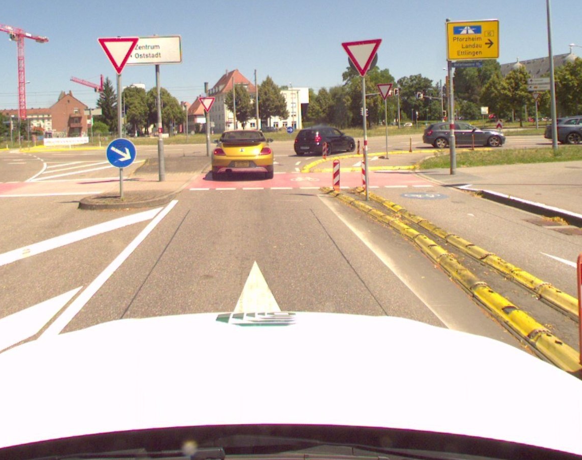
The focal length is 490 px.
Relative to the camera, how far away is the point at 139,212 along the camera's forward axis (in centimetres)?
876

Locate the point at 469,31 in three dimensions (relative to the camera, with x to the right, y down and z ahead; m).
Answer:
(5.09, -5.61, 13.70)

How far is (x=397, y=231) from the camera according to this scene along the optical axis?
24.0ft

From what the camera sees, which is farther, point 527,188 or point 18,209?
point 527,188

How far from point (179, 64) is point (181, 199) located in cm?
518

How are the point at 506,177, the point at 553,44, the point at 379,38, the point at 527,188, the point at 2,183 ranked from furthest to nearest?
the point at 553,44 → the point at 2,183 → the point at 506,177 → the point at 527,188 → the point at 379,38

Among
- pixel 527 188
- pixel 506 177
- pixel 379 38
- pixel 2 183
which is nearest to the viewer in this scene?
pixel 379 38

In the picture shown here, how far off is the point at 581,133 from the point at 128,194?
24630 millimetres

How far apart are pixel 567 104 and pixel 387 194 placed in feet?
225

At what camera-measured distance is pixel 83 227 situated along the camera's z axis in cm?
760

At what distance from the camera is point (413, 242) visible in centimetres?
665

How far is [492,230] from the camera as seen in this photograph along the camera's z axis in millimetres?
7460

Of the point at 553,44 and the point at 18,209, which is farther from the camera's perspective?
the point at 553,44

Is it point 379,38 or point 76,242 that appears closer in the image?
point 76,242

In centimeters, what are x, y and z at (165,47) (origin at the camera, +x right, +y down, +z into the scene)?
(-363, -510, 1309)

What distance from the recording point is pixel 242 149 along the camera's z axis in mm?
13440

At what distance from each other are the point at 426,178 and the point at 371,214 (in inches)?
241

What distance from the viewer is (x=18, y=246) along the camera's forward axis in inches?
259

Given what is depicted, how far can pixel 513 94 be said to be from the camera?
7462 cm

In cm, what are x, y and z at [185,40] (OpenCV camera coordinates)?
(-300, -523, 1293)

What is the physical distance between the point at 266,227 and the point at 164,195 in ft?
10.9

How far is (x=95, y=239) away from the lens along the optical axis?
6.67 meters

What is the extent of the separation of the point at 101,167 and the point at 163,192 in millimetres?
13070
